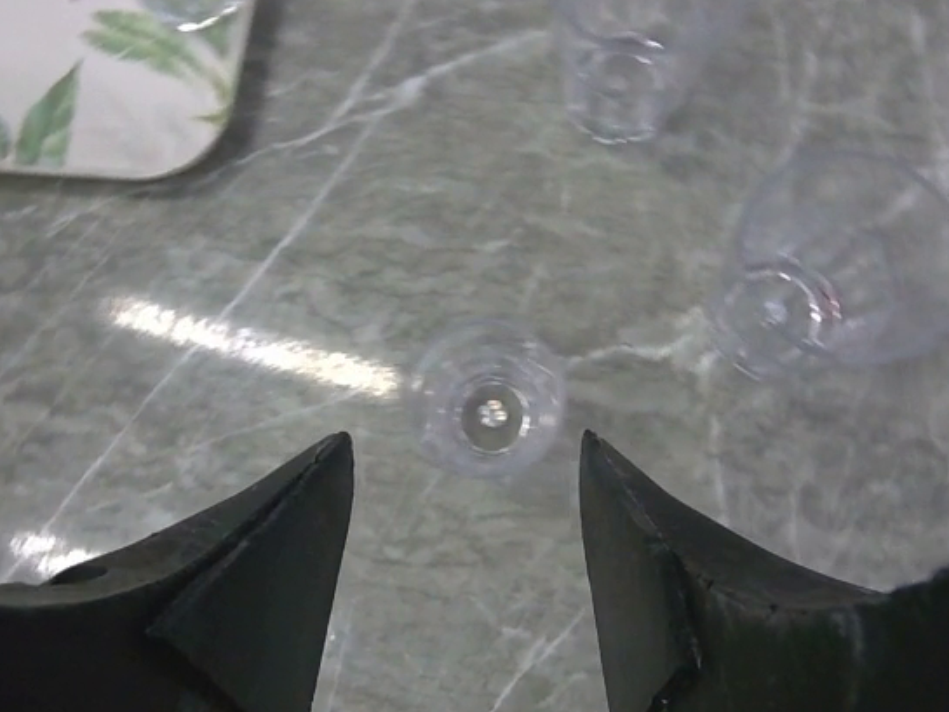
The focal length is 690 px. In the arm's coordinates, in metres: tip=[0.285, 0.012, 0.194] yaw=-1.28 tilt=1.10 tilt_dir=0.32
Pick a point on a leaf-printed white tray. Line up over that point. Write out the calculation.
Leaf-printed white tray: pixel (46, 73)
Where the gripper would land: (509, 489)
Error right in the picture ≈ -0.262 m
Error up in the picture ≈ 0.233 m
Picture right, in the arm's axes = (cos(yaw), sin(yaw)) = (cos(-1.28), sin(-1.28)) = (0.287, -0.958)
Picture up, in the arm's axes = (-sin(yaw), cos(yaw)) = (0.958, 0.287)
Move = error right × picture right + error up × picture up = -0.262 × (0.287, -0.958) + 0.233 × (0.958, 0.287) = (0.148, 0.318) m
Target = tip + move = (0.285, 0.012) + (0.148, 0.318) = (0.433, 0.330) m
Length of the move = √(0.148² + 0.318²) = 0.351 m
Lined up before the move (within 0.02 m)? 0.351 ≥ 0.02, so no
